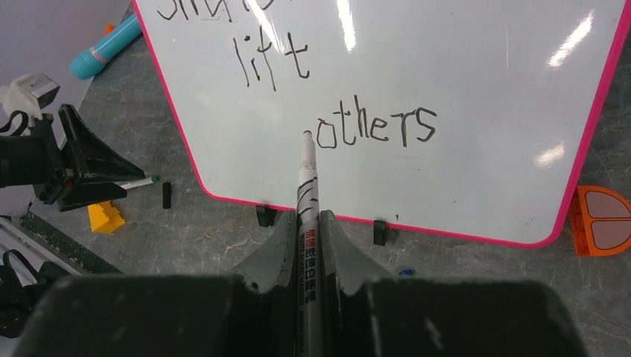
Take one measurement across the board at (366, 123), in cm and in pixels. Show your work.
Actual span ≈ 41.3 cm
Edge pixels: (178, 123), (595, 123)
Span in pixels = 595 - 178 = 417 px
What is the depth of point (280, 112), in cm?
33.6
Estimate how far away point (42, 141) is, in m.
0.368
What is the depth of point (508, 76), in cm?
23.4
